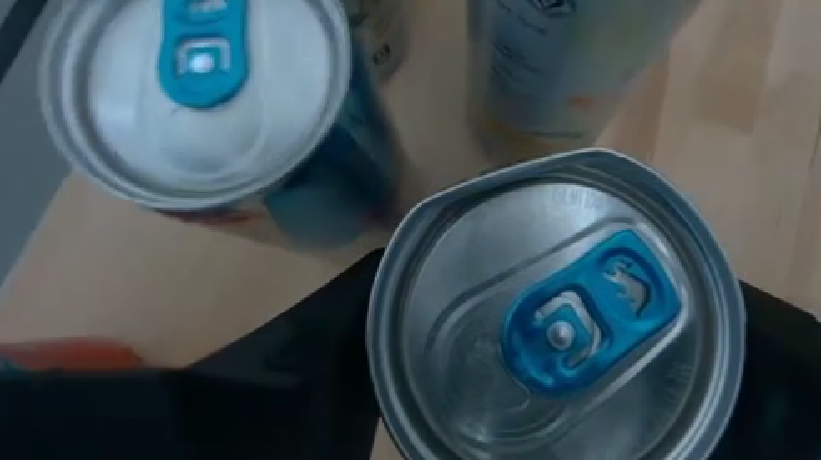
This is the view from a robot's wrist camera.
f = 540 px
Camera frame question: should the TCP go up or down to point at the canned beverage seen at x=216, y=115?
up
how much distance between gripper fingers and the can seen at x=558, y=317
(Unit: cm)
3.5 centimeters
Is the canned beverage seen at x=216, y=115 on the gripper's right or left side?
left
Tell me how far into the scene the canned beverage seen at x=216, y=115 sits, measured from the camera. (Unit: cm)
9.2 centimeters
